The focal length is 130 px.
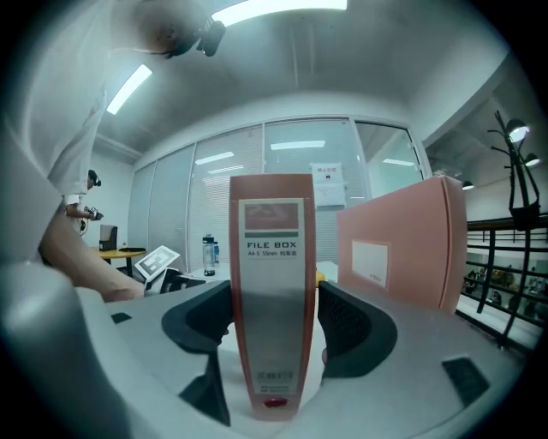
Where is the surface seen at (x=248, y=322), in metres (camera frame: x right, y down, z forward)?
(-0.018, 0.077, 0.080)

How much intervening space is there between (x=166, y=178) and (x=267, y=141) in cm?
178.4

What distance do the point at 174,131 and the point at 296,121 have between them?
2322 mm

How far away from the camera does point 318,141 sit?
1313 mm

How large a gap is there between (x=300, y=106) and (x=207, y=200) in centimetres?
174.0

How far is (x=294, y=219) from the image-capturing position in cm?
8.1

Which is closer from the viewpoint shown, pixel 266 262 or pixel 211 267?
pixel 266 262

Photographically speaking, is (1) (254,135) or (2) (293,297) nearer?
(2) (293,297)

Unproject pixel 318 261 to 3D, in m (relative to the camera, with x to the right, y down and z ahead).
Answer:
(0.461, 0.431, 1.234)

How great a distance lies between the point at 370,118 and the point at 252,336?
216.9cm

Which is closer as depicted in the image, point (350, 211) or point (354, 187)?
point (350, 211)

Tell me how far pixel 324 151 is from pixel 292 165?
402 mm

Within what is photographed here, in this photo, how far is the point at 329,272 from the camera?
736 millimetres

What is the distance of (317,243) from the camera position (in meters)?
1.25

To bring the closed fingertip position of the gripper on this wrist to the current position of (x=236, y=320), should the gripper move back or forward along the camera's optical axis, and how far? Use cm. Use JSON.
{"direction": "back", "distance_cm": 2.7}

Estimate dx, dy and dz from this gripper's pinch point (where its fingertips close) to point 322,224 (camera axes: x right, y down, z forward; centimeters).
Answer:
(50.8, 0.4, 114.6)

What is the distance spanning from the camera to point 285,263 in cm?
8.0

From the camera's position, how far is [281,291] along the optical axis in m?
0.08

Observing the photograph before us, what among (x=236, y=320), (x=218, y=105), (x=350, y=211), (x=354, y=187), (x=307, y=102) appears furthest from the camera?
(x=218, y=105)

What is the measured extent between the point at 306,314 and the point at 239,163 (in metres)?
1.65

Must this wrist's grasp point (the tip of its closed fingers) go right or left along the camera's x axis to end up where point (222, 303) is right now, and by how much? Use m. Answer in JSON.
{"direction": "left", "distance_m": 0.026}

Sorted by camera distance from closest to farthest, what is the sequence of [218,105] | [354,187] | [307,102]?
[354,187] < [307,102] < [218,105]

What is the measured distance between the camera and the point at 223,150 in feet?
5.14

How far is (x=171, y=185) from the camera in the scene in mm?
1720

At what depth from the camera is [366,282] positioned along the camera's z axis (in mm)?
166

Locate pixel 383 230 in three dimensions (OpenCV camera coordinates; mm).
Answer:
(144, 15, 138)

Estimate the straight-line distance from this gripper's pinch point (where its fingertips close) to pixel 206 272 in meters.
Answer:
0.78
